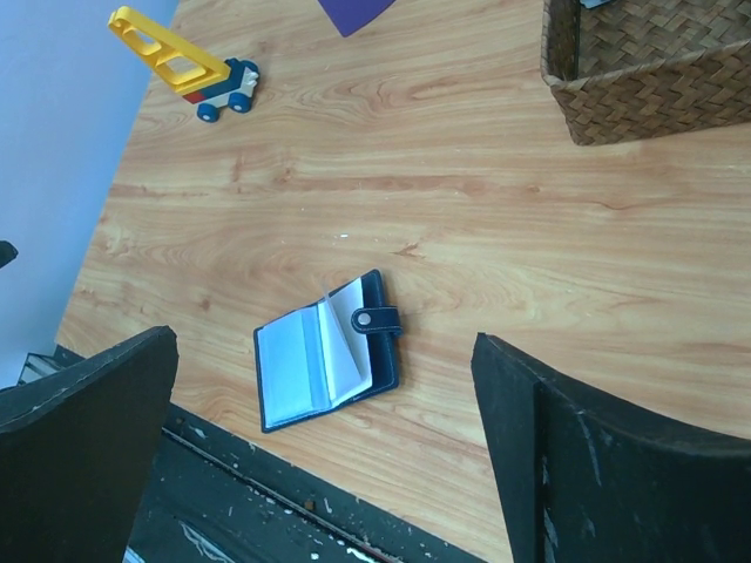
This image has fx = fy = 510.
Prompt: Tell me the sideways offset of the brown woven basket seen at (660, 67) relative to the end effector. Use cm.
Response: That's 17.9 centimetres to the right.

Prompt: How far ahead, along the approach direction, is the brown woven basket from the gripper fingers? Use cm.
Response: Around 18.2 centimetres to go.

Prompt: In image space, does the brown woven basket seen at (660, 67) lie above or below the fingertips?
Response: In the frame, the brown woven basket seen at (660, 67) is above the fingertips.

